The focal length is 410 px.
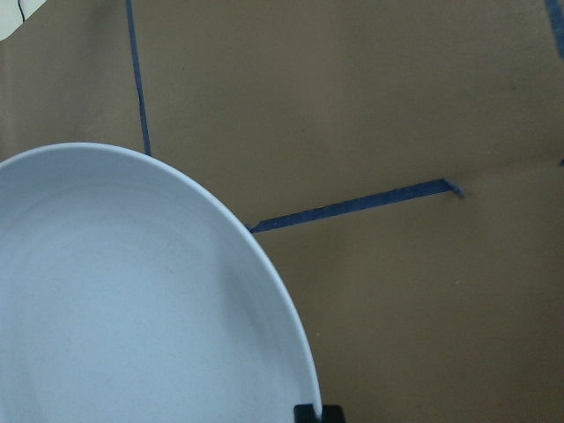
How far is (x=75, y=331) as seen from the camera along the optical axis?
19.4 cm

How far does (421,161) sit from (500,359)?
0.146m

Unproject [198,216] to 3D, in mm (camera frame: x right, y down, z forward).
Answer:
(-36, 3, 172)

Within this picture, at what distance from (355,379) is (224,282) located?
0.204 metres

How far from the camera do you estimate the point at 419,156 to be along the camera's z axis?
11.99 inches

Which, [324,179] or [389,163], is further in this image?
[324,179]

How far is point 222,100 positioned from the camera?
412 millimetres

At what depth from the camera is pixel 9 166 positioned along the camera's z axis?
178mm

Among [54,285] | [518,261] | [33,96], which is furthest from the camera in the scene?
[33,96]

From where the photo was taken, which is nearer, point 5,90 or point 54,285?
point 54,285

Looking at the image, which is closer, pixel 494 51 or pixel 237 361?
pixel 237 361

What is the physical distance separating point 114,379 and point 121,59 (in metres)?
0.429

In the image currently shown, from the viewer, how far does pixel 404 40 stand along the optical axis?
0.312 m

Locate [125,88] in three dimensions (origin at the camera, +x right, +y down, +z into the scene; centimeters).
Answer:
(-19.3, -14.9, 49.9)

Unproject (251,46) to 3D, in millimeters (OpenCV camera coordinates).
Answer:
(-30, -158, 393)

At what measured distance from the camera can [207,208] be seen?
169 mm

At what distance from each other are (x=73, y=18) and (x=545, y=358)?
661 millimetres

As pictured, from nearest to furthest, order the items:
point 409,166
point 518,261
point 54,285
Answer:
point 54,285
point 518,261
point 409,166

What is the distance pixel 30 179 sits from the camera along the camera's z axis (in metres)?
0.181

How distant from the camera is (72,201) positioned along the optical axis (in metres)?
0.185

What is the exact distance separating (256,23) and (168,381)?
0.330 meters

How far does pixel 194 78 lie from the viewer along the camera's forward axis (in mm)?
435

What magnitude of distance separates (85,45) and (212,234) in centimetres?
50.0
